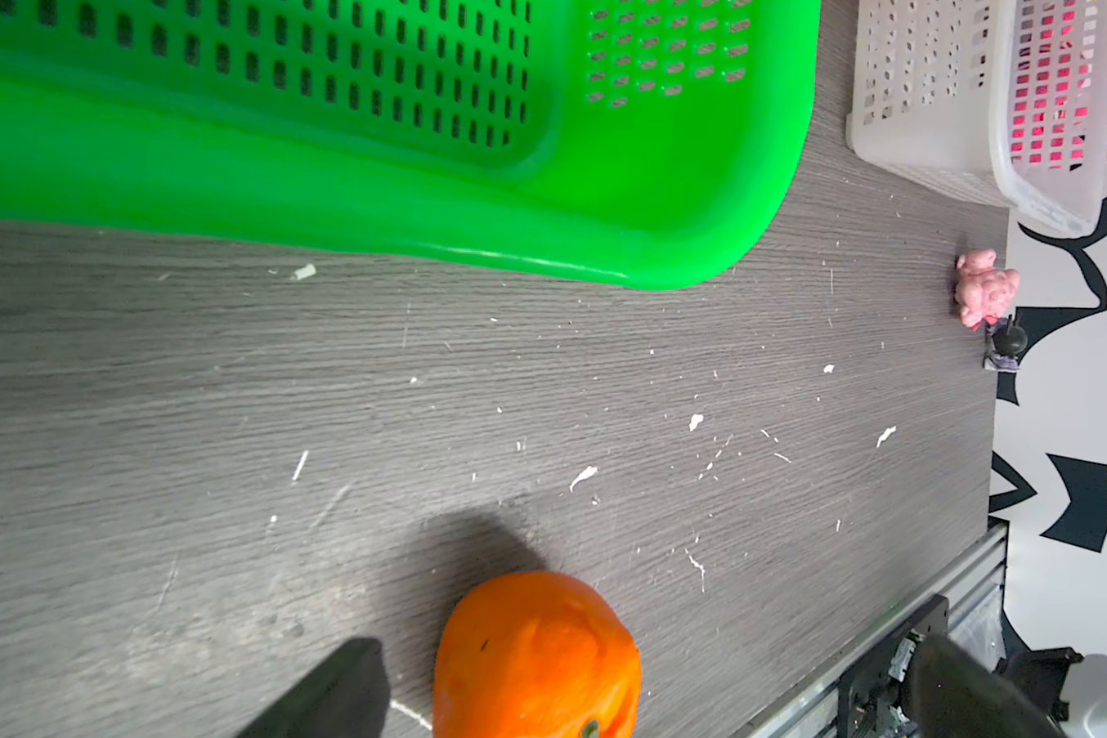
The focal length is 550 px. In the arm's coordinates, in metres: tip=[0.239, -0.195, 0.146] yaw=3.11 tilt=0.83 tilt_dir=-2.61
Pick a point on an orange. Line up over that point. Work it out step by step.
Orange: at (536, 657)
Spot straight below the gripper: (384, 498)
Gap right in the image ≈ 0.029 m
Gap up in the image ≈ -0.043 m
Image right, in the arm's axes = (cos(yaw), sin(yaw)) = (cos(3.11), sin(3.11)) = (-1.000, 0.032)
Image up, in the arm's axes = (-sin(yaw), cos(yaw)) = (-0.032, -1.000)
Move = gap right * image right + gap up * image up = 0.029 * (-1.000, 0.032) + (-0.043) * (-0.032, -1.000) = (-0.028, 0.044) m
Goal = tip + move = (0.239, -0.195) + (-0.028, 0.044) = (0.211, -0.151) m
Distance to move = sqrt((-0.028)^2 + 0.044^2) = 0.052 m
Already lined up (within 0.02 m)? 0.052 >= 0.02, so no
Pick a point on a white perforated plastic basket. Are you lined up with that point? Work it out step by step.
White perforated plastic basket: at (983, 34)
Spot straight below the gripper: (384, 498)
Gap right in the image ≈ 0.262 m
Gap up in the image ≈ 0.191 m
Image right, in the arm's axes = (cos(yaw), sin(yaw)) = (cos(3.11), sin(3.11)) = (-1.000, 0.032)
Image up, in the arm's axes = (-sin(yaw), cos(yaw)) = (-0.032, -1.000)
Move = gap right * image right + gap up * image up = 0.262 * (-1.000, 0.032) + 0.191 * (-0.032, -1.000) = (-0.268, -0.183) m
Goal = tip + move = (0.239, -0.195) + (-0.268, -0.183) = (-0.029, -0.378) m
Distance to move = sqrt((-0.268)^2 + (-0.183)^2) = 0.325 m
Lined up (within 0.02 m)? 0.325 >= 0.02, so no
